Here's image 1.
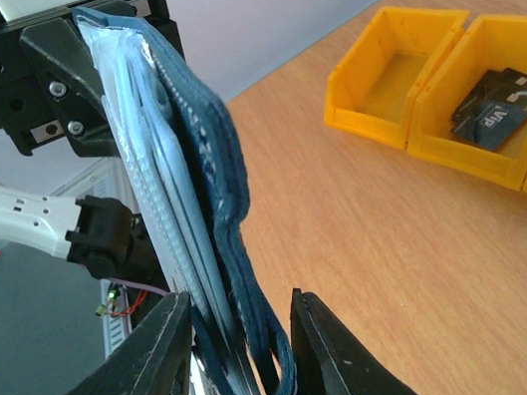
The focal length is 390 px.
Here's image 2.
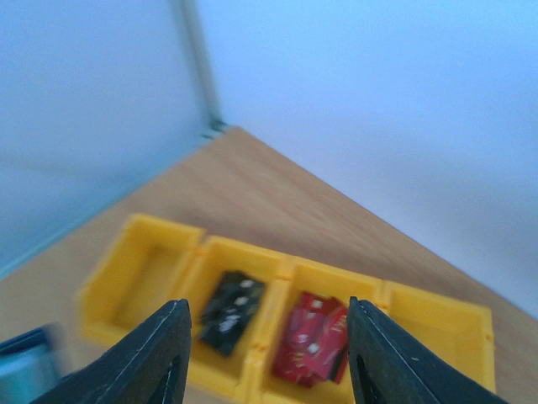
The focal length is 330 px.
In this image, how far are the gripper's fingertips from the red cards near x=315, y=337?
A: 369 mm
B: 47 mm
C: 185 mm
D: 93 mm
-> A
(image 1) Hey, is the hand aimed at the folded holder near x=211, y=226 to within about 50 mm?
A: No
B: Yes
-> B
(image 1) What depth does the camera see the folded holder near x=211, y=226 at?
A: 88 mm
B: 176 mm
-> A
